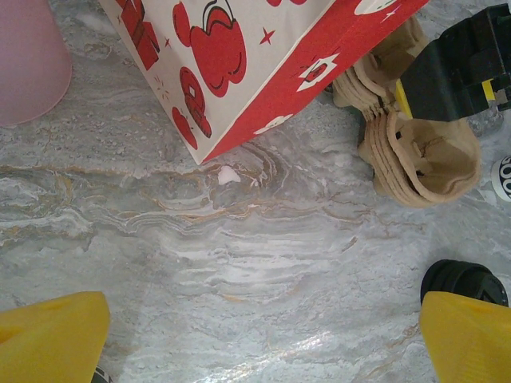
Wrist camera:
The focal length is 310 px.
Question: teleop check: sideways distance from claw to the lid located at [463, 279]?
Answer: I'd say 21.3 centimeters to the right.

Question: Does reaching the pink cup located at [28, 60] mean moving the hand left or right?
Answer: The pink cup located at [28, 60]? left.

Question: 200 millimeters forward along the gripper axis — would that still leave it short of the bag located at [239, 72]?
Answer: No.

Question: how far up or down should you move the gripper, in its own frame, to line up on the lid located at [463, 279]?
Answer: In the gripper frame, the vertical correction needed to align with the lid located at [463, 279] is 15.4 centimeters down.

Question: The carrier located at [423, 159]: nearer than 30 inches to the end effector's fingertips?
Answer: Yes.

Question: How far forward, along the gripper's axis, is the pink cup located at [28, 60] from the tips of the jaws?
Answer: Estimated 14.2 centimeters.

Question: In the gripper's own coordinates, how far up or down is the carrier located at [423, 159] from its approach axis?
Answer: The TCP, moving up or down in the end effector's frame to center on the carrier located at [423, 159], needs to go 4.5 centimeters down.

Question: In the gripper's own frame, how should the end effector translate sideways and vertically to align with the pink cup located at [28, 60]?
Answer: Move 14.9 centimeters to the left and 6.2 centimeters up.

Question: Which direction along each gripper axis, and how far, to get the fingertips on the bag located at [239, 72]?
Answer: The hand-frame displacement from the fingertips to the bag located at [239, 72] is 1.2 centimeters to the left, 5.8 centimeters up and 10.1 centimeters forward.

